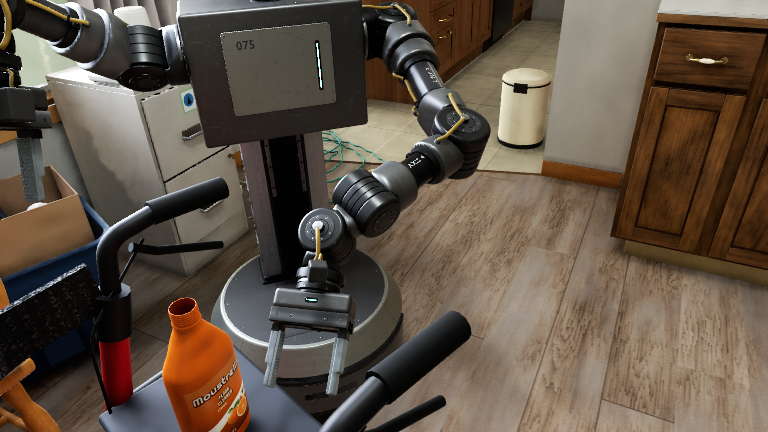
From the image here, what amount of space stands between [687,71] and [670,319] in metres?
0.782

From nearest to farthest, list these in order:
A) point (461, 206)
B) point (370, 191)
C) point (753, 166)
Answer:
point (370, 191), point (753, 166), point (461, 206)

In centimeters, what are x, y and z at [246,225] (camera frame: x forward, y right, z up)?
(225.7, -58.2, -4.0)

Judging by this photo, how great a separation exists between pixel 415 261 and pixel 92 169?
1.236m

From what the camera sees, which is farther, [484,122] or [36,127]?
[484,122]

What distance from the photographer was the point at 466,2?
3.715 metres

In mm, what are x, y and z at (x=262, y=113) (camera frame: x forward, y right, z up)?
(1112, -253, 214)

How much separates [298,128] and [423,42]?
319mm

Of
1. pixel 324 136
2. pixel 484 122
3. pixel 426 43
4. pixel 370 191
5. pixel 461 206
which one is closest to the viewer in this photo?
pixel 370 191

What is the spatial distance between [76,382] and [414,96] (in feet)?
4.404

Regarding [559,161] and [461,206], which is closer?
[461,206]

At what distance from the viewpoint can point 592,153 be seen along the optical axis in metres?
2.452

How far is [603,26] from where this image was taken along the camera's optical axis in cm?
217.8

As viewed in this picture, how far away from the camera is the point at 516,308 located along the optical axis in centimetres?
180.5

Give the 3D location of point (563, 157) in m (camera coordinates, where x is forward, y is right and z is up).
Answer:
(2.525, 0.850, 0.277)

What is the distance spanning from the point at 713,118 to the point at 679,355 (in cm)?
72.5

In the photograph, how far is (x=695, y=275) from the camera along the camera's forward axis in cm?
192.2

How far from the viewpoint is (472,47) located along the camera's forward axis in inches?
158.10

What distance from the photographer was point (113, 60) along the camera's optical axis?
0.951 metres

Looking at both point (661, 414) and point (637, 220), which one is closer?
point (661, 414)

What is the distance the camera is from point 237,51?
1.034 m

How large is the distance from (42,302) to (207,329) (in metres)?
0.230

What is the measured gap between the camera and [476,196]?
8.064ft
